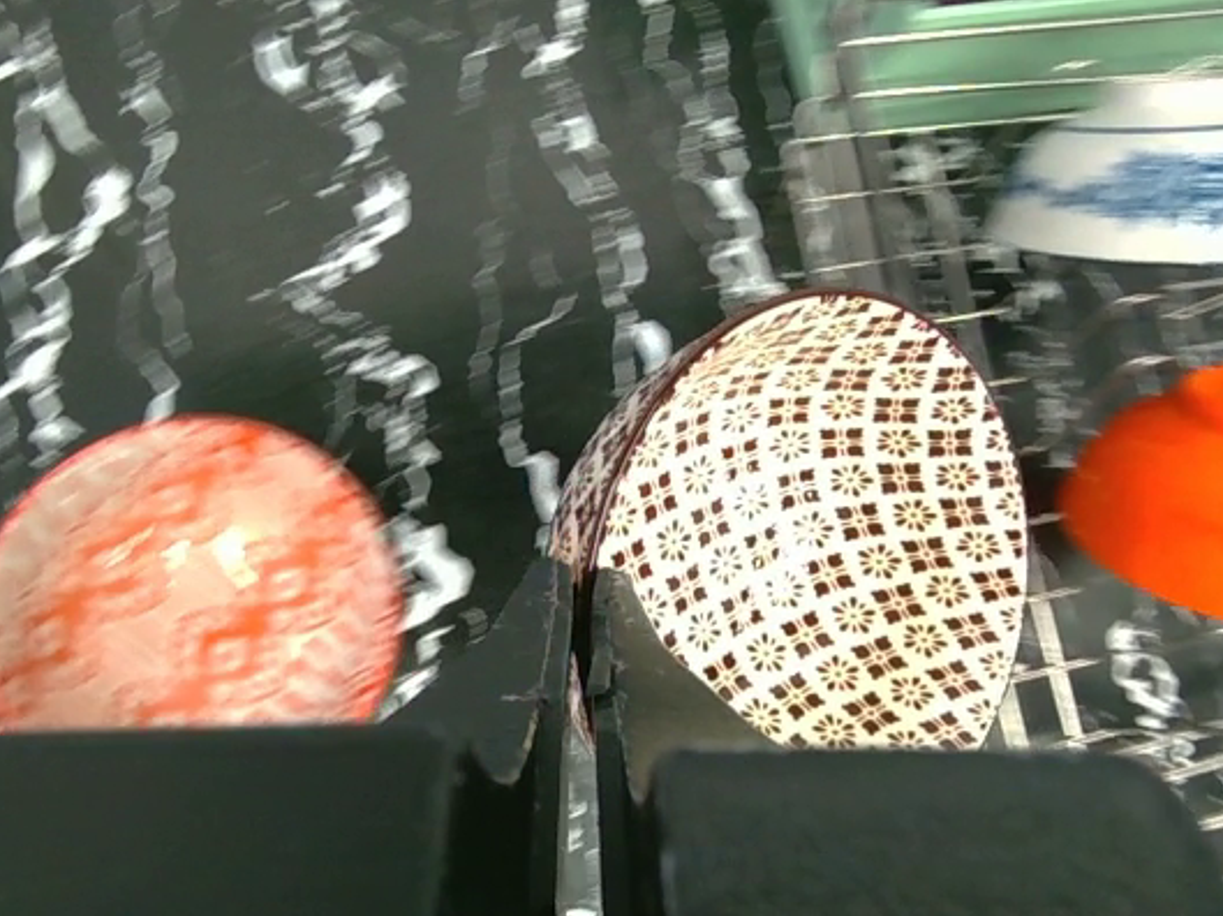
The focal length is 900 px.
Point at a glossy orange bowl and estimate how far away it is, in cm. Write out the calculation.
Location: (1201, 498)
Edges: (1197, 371), (1197, 611)
Span in pixels = 611 − 371 = 240 px
Physical span ≈ 8.7 cm
Depth = focal length × physical span / span in pixels = 900 × 8.7 / 240 = 32.6 cm
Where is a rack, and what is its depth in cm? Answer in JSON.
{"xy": [898, 158], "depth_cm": 41.9}
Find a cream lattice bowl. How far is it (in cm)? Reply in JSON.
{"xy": [805, 491], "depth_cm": 20.5}
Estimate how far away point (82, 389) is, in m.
0.34
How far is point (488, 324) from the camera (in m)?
0.37
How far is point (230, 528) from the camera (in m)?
0.31
